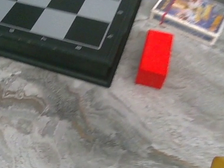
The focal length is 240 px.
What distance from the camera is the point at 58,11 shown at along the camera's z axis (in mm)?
268

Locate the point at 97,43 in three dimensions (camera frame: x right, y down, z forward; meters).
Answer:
(-0.016, -0.042, 0.244)

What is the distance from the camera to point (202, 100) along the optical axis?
0.265 m

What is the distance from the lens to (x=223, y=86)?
276 mm

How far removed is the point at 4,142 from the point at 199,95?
0.698 ft

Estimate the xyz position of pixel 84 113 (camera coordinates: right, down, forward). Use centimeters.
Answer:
(-3.0, 3.1, 24.6)

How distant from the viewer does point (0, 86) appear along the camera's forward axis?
0.840 feet

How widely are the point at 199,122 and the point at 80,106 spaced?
0.124m

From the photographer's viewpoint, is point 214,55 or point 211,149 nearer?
point 211,149

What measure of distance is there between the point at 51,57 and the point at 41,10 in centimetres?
6.3

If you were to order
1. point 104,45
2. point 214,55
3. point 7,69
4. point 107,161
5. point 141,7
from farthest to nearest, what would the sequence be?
point 141,7 → point 214,55 → point 7,69 → point 104,45 → point 107,161

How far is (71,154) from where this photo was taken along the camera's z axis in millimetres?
222

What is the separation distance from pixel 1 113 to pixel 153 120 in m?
0.161

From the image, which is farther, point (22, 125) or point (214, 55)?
point (214, 55)

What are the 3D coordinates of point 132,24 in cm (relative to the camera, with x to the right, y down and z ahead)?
(2.6, -7.8, 31.3)

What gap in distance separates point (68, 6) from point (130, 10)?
0.072m

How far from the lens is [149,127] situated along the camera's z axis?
24.3 cm

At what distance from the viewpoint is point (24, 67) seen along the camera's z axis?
0.272 m

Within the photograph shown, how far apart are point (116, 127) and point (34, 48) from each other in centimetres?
12.0

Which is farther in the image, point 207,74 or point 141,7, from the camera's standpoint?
point 141,7

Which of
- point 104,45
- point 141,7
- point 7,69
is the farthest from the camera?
point 141,7

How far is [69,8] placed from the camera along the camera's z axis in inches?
10.68

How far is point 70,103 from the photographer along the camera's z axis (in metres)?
0.251
